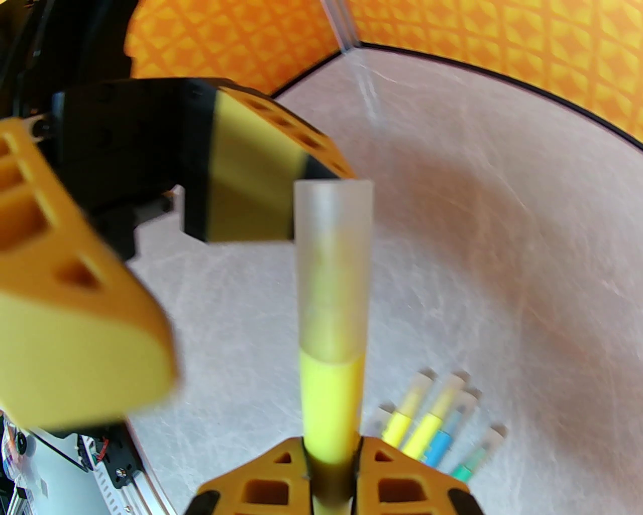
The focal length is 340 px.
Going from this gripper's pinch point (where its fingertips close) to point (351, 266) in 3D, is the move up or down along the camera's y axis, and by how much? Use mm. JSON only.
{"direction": "up", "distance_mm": 51}

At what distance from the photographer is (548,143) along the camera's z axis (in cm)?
31.8

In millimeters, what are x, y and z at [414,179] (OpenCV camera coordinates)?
(99, -109, 356)

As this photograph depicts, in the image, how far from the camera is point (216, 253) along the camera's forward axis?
40.6 cm

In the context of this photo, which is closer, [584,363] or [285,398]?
[584,363]

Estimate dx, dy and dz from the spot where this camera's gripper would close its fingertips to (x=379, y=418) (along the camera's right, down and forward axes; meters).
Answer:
(0.041, 0.064, 0.162)

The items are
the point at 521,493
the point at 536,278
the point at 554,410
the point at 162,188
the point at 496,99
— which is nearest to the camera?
the point at 162,188

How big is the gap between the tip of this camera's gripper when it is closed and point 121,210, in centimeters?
10.4

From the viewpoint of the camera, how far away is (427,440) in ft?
0.73

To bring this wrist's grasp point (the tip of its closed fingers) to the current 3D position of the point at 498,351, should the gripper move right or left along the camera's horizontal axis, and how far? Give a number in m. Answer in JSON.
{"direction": "right", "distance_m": 0.139}

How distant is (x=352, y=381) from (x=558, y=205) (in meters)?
0.33

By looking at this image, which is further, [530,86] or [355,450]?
[530,86]

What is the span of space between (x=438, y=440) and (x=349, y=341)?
0.20 metres

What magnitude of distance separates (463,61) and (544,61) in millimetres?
164

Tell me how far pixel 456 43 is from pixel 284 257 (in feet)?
1.54

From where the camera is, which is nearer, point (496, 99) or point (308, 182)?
point (308, 182)

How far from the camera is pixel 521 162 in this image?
12.57 inches

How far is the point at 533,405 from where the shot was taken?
21.3 cm

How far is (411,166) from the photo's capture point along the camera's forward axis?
368 mm

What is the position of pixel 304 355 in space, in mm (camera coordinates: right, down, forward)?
(-4, 16, 70)

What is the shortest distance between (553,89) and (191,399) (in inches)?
25.36

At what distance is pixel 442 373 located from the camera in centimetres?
25.4

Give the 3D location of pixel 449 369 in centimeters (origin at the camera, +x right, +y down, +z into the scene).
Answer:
(10.1, 7.4, 25.4)

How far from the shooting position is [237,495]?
0.06m

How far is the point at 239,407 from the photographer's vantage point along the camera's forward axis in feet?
0.98

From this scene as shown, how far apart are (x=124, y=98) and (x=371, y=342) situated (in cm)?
25.9

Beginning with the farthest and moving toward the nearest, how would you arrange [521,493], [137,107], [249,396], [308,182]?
[249,396] > [521,493] > [137,107] > [308,182]
